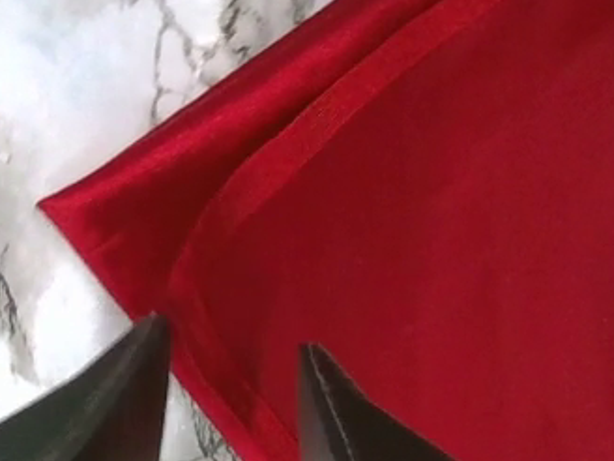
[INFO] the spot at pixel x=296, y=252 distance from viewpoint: 18 cm
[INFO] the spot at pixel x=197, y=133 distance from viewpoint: 16 cm
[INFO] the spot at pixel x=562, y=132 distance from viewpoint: 18 cm
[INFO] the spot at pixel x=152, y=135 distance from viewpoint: 16 cm
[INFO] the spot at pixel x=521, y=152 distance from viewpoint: 18 cm
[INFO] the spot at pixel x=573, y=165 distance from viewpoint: 18 cm
